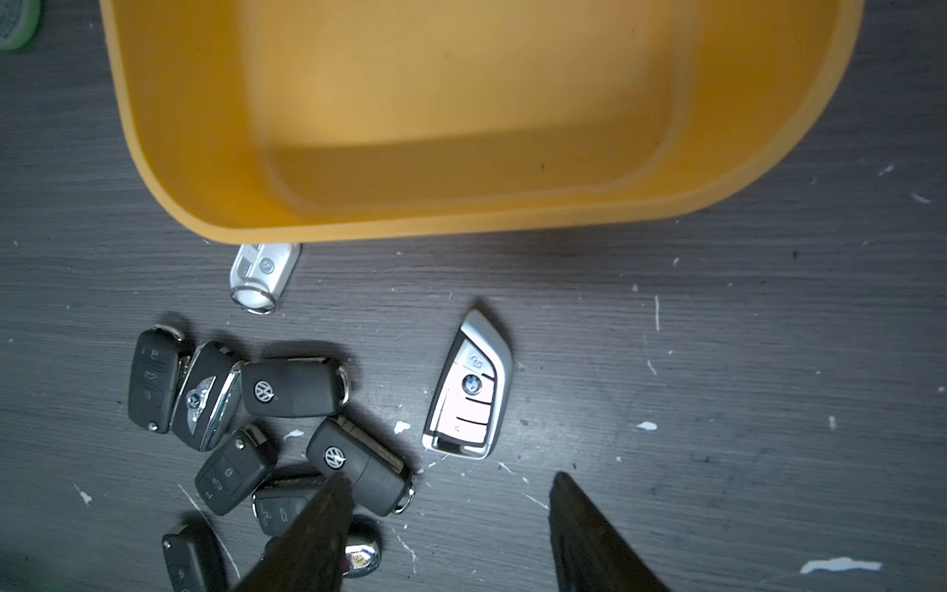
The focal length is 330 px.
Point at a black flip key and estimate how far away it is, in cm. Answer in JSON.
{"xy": [163, 354], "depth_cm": 21.4}
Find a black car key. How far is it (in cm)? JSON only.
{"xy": [238, 465], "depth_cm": 20.9}
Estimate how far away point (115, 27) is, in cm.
12.5
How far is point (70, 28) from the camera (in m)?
0.210
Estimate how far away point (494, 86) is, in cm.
15.9
